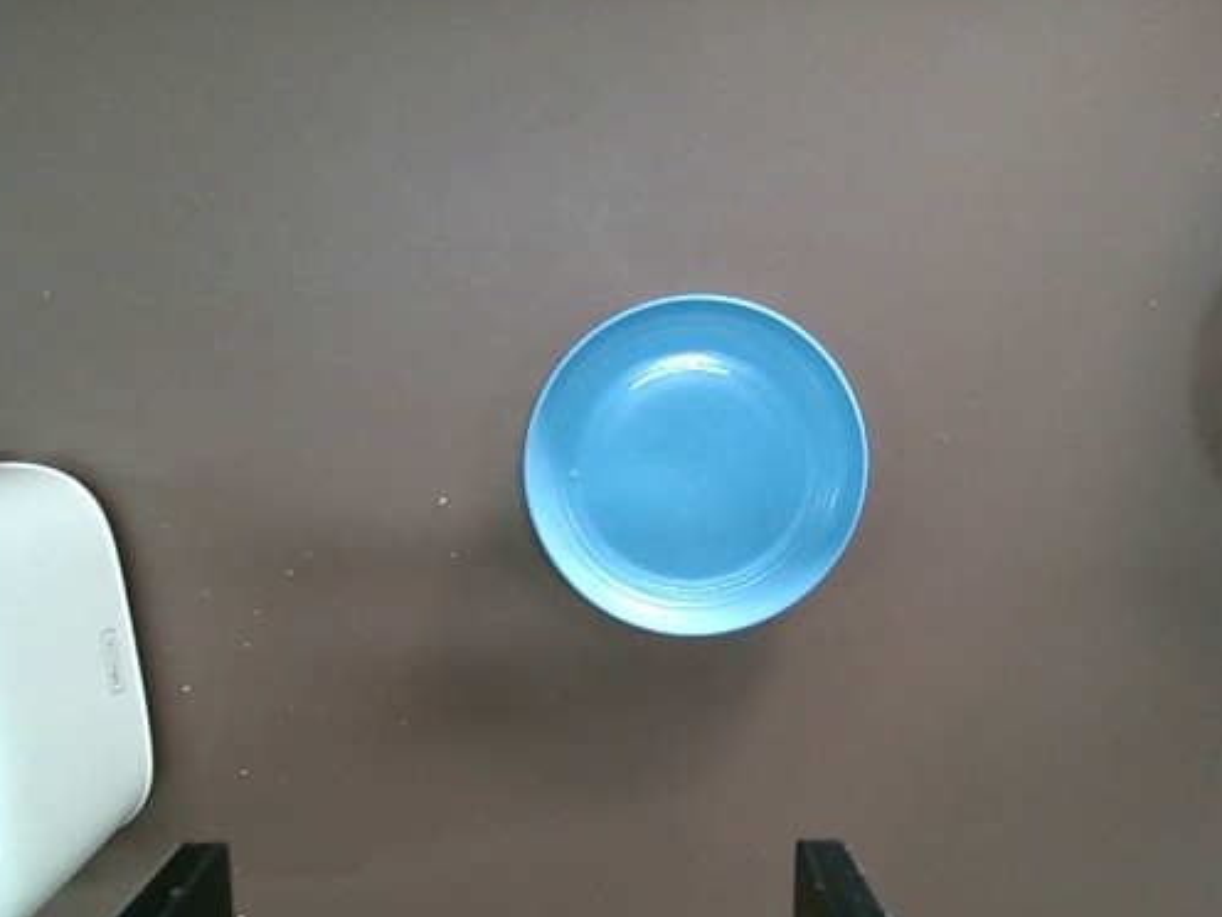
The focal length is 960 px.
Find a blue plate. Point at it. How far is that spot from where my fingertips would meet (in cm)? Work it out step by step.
Where the fingertips would meet: at (517, 859), depth ≈ 16.4 cm
Blue plate: at (698, 457), depth ≈ 56.9 cm
Forward = object depth − fingertip depth = 56.9 − 16.4 = 40.5 cm
Right of the fingertips ≈ 8.2 cm
Down from the fingertips ≈ -8.6 cm
Straight-line distance = √(forward² + right² + down²) = √(40.5² + 8.2² + (-8.6)²) = 42.2 cm
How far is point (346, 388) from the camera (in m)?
0.564
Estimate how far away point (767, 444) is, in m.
0.567
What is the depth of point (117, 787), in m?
0.539
